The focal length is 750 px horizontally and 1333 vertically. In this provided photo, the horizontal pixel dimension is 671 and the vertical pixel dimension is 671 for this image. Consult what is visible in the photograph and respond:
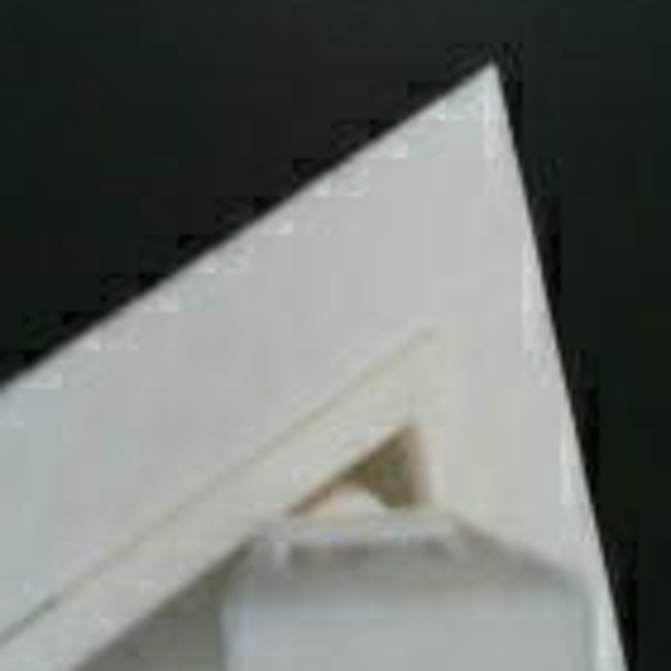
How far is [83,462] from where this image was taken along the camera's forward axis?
0.122m

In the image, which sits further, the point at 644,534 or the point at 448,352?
the point at 644,534

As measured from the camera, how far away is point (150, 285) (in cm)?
15.2

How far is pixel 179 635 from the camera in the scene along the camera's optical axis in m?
0.148

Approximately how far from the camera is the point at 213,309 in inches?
4.91

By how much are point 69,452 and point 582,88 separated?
113 mm

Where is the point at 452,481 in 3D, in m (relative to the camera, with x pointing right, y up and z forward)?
(0.020, -0.014, 0.130)

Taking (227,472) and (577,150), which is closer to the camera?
(227,472)

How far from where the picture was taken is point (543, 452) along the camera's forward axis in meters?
0.132

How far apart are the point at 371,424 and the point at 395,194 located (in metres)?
0.022

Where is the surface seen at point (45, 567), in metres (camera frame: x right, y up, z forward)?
(-0.046, -0.021, 0.121)

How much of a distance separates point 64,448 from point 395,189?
0.194 ft

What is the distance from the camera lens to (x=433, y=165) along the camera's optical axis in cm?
13.0

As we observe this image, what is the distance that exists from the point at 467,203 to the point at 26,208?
85 mm

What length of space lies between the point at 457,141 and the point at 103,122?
0.230 feet

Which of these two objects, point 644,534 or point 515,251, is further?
point 644,534

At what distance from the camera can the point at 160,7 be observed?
153mm

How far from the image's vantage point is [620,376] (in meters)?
0.165

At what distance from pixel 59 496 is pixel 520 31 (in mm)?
106

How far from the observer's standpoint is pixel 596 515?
6.48 inches

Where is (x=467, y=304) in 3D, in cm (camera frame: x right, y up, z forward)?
(2.3, 0.3, 13.0)
